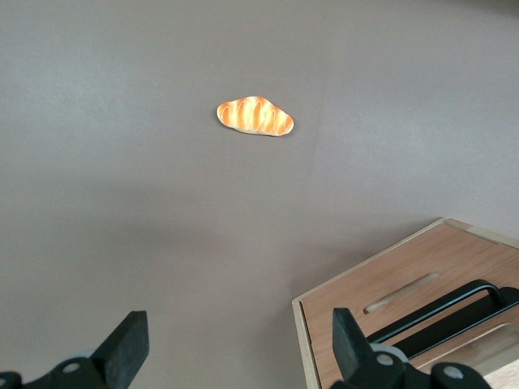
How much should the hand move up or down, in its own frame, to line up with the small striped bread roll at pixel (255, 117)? 126 mm up.
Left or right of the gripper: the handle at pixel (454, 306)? Right.
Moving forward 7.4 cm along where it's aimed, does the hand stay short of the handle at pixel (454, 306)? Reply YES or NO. YES.
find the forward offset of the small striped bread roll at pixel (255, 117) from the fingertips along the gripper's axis About 393 mm.
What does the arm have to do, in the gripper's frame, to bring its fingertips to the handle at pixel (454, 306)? 238 mm right, 105 mm down, 184 mm forward.
